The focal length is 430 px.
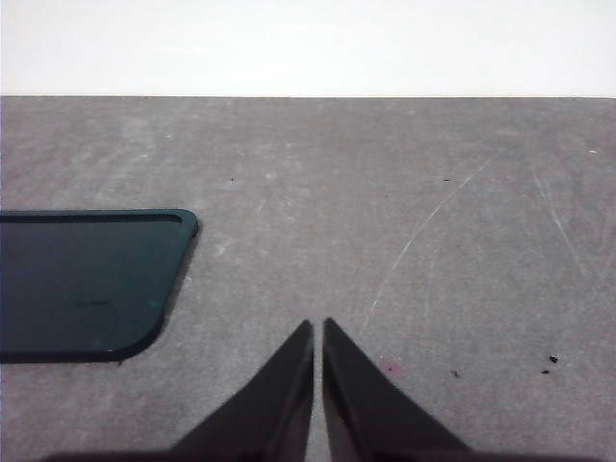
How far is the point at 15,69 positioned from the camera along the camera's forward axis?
65.7 centimetres

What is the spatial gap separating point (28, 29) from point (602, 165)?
778mm

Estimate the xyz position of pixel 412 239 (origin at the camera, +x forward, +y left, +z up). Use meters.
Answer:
(0.361, -0.080, -0.008)

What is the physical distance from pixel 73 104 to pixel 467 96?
1.951 ft

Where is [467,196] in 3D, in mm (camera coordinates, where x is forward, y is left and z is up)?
(422, -147, 32)

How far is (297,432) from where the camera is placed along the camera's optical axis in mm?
93

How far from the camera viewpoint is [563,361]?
25.7 centimetres

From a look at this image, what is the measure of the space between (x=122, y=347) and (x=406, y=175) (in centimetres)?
31.9

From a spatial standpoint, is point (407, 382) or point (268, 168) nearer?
point (407, 382)

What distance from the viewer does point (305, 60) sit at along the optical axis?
0.649m

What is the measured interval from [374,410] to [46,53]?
0.759m

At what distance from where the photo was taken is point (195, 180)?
0.448m

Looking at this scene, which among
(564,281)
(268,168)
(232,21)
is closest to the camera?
(564,281)

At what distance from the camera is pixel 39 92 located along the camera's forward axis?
676mm

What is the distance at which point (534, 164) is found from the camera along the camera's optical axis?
0.484m

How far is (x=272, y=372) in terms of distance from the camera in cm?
9.1

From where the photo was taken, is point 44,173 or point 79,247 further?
point 44,173
